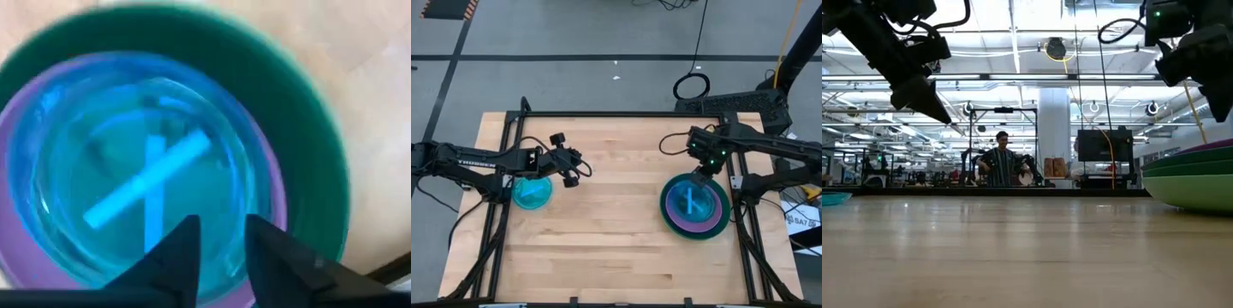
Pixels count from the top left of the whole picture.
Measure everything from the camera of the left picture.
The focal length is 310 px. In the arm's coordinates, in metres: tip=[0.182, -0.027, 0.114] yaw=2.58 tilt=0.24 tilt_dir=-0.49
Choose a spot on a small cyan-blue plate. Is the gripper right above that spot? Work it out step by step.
Small cyan-blue plate: at (142, 181)
Spot straight below the gripper: (241, 160)
Offset right in the image: about -0.060 m
Offset up in the image: about -0.018 m
Image right, in the arm's axes = (cos(yaw), sin(yaw)) = (cos(2.58), sin(2.58)) = (-0.846, 0.533)
Image up, in the arm's axes = (-sin(yaw), cos(yaw)) = (-0.533, -0.846)
Move = offset right * image right + offset up * image up = -0.060 * (-0.846, 0.533) + (-0.018) * (-0.533, -0.846) = (0.060, -0.017) m
Target = tip + move = (0.182, -0.027) + (0.060, -0.017) = (0.242, -0.044) m
Length of the move = sqrt(0.060^2 + (-0.017)^2) = 0.062 m
Lined up (within 0.02 m)? 0.062 >= 0.02, so no
